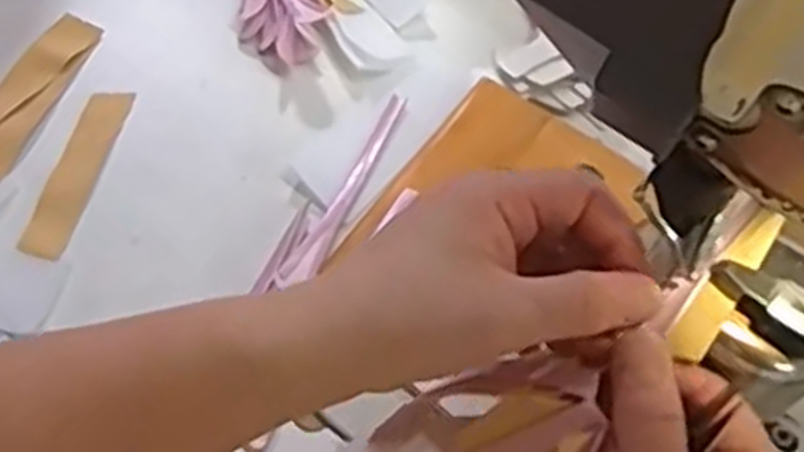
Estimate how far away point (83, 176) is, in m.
0.568
